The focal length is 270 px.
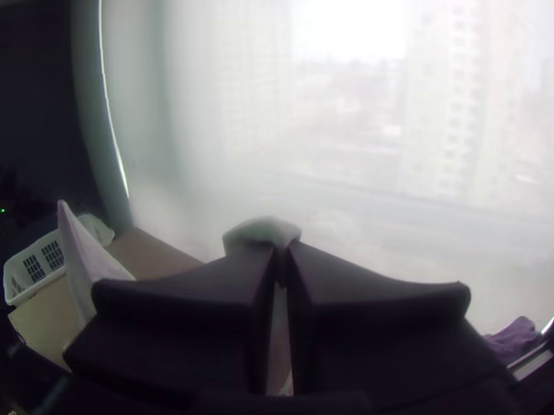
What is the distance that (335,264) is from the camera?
0.214 ft

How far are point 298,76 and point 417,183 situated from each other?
1.299 ft

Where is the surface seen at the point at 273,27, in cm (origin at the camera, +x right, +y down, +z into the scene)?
(-1.1, -44.2, 54.2)

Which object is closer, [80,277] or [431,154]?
[80,277]

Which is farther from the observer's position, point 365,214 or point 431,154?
point 365,214

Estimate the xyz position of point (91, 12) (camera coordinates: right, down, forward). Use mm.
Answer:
(-989, -963, 821)

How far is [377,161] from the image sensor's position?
0.61m

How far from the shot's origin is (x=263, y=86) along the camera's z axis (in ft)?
2.11

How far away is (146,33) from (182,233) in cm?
82.5

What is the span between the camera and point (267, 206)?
83.6 centimetres

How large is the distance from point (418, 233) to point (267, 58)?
0.60m

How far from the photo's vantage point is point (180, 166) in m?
0.92

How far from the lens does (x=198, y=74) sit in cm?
70.5

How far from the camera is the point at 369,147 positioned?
0.61 m

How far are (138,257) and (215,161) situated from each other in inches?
16.34

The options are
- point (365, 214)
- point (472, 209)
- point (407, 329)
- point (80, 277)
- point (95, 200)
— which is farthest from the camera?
point (95, 200)

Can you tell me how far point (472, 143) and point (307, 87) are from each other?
1.377 ft

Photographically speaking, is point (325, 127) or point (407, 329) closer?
point (407, 329)

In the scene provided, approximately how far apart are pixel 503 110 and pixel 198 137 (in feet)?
2.84

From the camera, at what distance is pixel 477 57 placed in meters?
0.36

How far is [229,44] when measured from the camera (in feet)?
2.02

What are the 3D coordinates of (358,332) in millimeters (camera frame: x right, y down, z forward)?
(14, 22, 40)

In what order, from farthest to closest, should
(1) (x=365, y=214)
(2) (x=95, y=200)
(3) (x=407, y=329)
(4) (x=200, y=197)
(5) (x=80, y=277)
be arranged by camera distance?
(2) (x=95, y=200)
(4) (x=200, y=197)
(1) (x=365, y=214)
(5) (x=80, y=277)
(3) (x=407, y=329)
